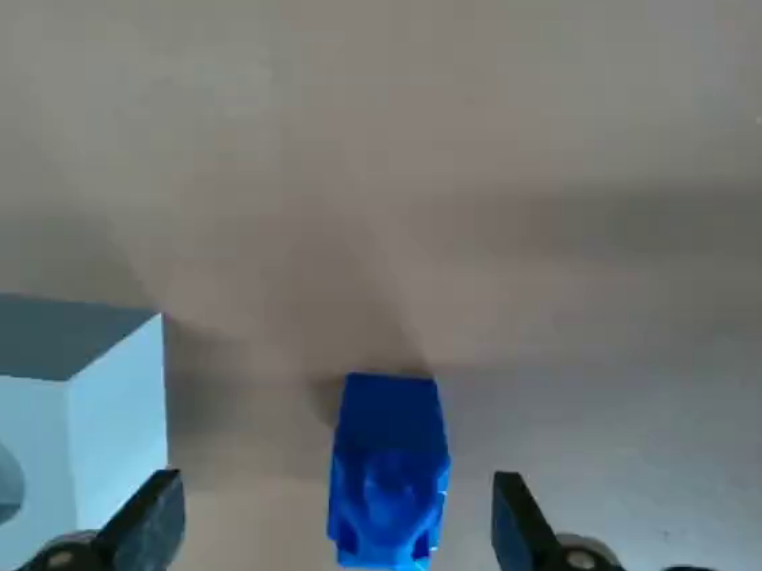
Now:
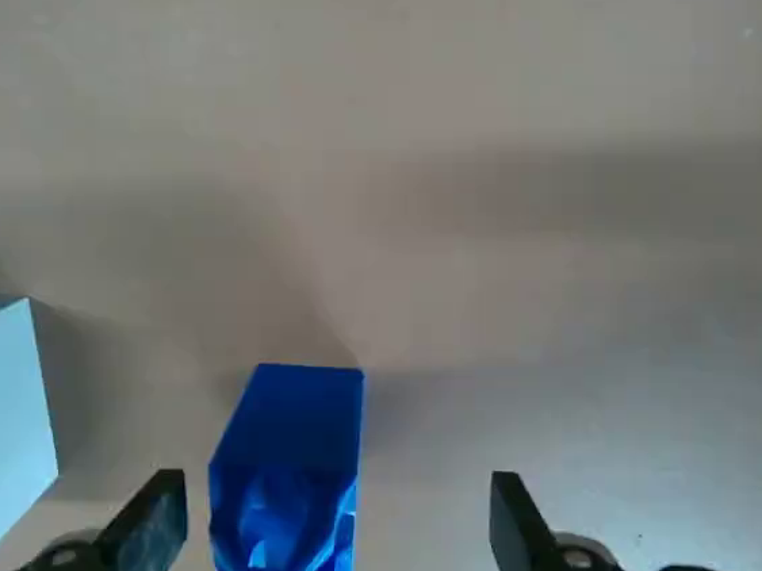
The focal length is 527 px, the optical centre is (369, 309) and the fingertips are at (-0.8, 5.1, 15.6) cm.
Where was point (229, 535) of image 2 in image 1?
[355, 502]
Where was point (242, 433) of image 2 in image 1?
[353, 425]
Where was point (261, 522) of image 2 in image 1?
[377, 494]
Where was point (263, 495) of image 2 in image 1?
[377, 472]
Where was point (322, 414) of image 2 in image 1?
[413, 410]
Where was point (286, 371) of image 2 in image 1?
[373, 380]
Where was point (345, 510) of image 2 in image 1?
[440, 489]
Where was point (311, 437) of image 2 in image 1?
[411, 427]
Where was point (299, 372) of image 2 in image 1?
[384, 382]
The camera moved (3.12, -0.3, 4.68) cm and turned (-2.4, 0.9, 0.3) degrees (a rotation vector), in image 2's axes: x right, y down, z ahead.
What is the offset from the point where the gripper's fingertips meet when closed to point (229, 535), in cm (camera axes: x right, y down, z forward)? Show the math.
Same point in image 1: (355, 502)
Lens distortion: small
Corrected for the turn = (355, 502) rotated by (2.4, -0.9, -0.3) degrees = (348, 478)
Disparity in x = 348 - 229 = 119 px
Pixels from centre = 348 - 369 = -21 px
Depth = (focal length * move right - pixels from centre * move ahead) / disparity = (527 * 3.12 - (-21) * 4.68) / 119 = (1644.24 - (-98.28)) / 119 = 1742.52 / 119 = 14.6 cm
Right of the camera = (x - centre x) * depth / focal length = (229 - 369) * 14.6 / 527 = -3.9 cm
Down from the camera = (y - centre y) * depth / focal length = (535 - 309) * 14.6 / 527 = 6.3 cm
Offset = (right, down, depth) - fingertips = (-3.9, 6.3, 14.6) - (-0.8, 5.1, 15.6) = (-3.1, 1.2, -1.0) cm
Between the fingers? maybe
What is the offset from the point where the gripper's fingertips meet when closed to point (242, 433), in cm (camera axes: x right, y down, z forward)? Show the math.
Same point in image 1: (353, 425)
Lens distortion: small
Corrected for the turn = (353, 425) rotated by (2.4, -0.9, -0.3) degrees = (345, 402)
Disparity in x = 345 - 242 = 103 px
Pixels from centre = 345 - 369 = -24 px
Depth = (focal length * move right - pixels from centre * move ahead) / disparity = (527 * 3.12 - (-24) * 4.68) / 103 = (1644.24 - (-112.32)) / 103 = 1756.56 / 103 = 17.1 cm
Right of the camera = (x - centre x) * depth / focal length = (242 - 369) * 17.1 / 527 = -4.1 cm
Down from the camera = (y - centre y) * depth / focal length = (433 - 309) * 17.1 / 527 = 4.0 cm
Offset = (right, down, depth) - fingertips = (-4.1, 4.0, 17.1) - (-0.8, 5.1, 15.6) = (-3.3, -1.1, 1.5) cm
Between the fingers? maybe
